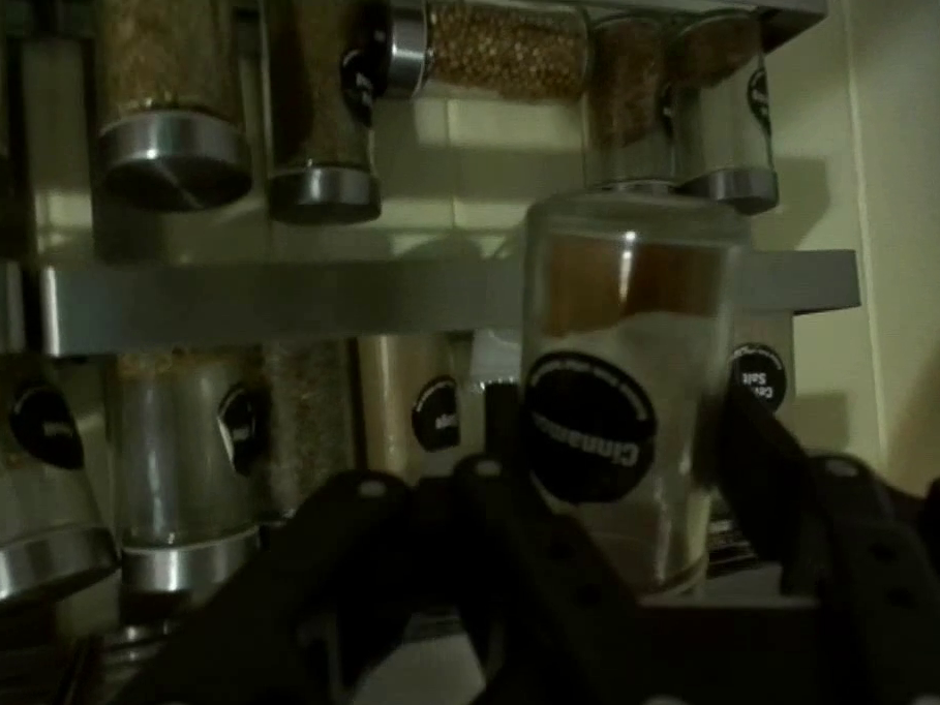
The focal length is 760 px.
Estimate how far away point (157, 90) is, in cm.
22.5
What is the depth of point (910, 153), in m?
0.45
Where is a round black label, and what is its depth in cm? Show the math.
Pixel: (590, 421)
Edge pixels: (582, 501), (594, 358)
Size in pixels = sqrt((594 - 582)**2 + (501 - 358)**2) = 144 px
Actual size ~ 2.9 cm
Distance = focal length * actual size / size in pixels = 760 * 2.9 / 144 = 15.3 cm
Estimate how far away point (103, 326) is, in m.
0.22
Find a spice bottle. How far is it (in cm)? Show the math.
Pixel: (173, 147)
Edge pixels: (99, 93), (240, 90)
Size in pixels = sqrt((240 - 99)**2 + (93 - 90)**2) = 141 px
Actual size ~ 4.1 cm
Distance = focal length * actual size / size in pixels = 760 * 4.1 / 141 = 22.1 cm
